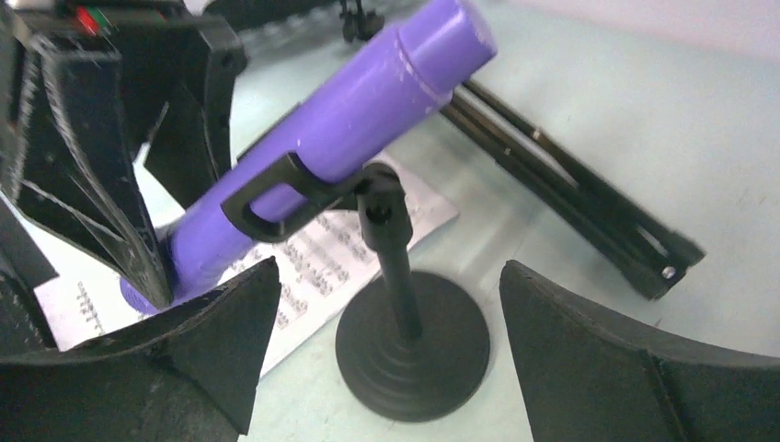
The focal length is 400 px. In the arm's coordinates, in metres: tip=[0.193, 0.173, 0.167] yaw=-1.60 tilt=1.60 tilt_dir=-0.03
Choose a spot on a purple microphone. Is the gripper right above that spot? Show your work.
Purple microphone: pixel (394, 85)
Where the gripper would land: (412, 395)
Gap right in the picture: about 0.007 m, ignoring height (the point only appears left of the landing spot because of the viewpoint)
Gap up in the picture: about 0.027 m
Picture right, in the arm's axes = (cos(yaw), sin(yaw)) = (cos(-1.60), sin(-1.60)) = (-0.029, -1.000)
Picture up, in the arm's axes = (-sin(yaw), cos(yaw)) = (1.000, -0.029)
Move = gap right * picture right + gap up * picture up = 0.007 * (-0.029, -1.000) + 0.027 * (1.000, -0.029) = (0.027, -0.008) m
New position = tip + move = (0.193, 0.173) + (0.027, -0.008) = (0.220, 0.165) m
Length of the move = sqrt(0.027^2 + (-0.008)^2) = 0.028 m
Lined up (within 0.02 m)? 0.028 >= 0.02, so no
